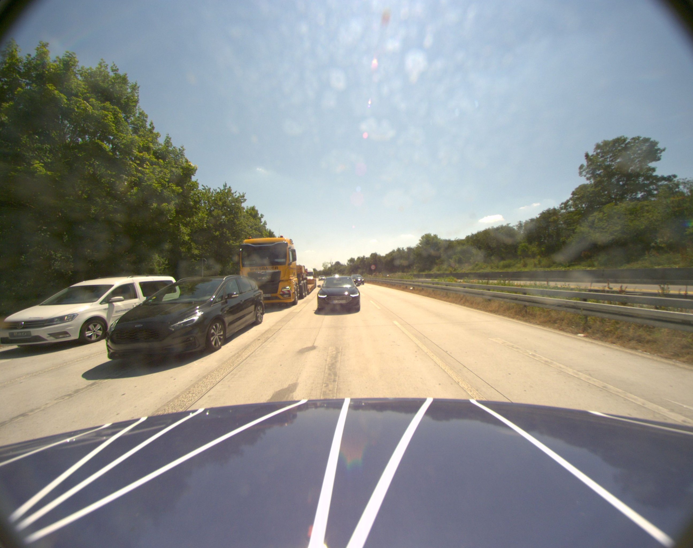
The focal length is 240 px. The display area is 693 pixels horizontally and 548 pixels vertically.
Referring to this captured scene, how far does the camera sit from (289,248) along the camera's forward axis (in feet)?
40.7

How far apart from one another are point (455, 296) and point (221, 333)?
11874 millimetres

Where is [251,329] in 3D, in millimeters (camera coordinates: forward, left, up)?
(7825, 3101, -1704)

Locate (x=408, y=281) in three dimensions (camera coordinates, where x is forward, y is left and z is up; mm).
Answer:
(21257, -5286, -438)

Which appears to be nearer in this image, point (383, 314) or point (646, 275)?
point (383, 314)

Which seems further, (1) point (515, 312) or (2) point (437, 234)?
(2) point (437, 234)

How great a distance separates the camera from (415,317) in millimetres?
8934

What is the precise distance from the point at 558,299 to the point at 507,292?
81.5 inches

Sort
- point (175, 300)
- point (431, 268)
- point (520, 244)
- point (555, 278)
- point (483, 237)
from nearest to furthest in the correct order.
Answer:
point (175, 300) < point (555, 278) < point (520, 244) < point (483, 237) < point (431, 268)

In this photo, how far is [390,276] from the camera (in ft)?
101

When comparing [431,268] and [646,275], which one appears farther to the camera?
[431,268]

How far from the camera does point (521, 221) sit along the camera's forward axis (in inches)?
1306

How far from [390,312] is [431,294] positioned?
6.04m

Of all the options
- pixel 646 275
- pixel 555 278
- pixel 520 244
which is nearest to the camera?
pixel 646 275

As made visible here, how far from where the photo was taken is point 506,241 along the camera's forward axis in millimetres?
33076

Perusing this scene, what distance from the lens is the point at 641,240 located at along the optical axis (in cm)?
1928

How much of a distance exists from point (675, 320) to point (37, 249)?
21872 mm

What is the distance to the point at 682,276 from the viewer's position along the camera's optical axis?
15359mm

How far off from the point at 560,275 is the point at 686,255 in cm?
750

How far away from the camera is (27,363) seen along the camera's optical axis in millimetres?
5534

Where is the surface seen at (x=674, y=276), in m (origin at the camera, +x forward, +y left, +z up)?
(15.69, -21.06, 0.00)

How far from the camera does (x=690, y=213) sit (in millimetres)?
17327

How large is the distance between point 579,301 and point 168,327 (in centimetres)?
928
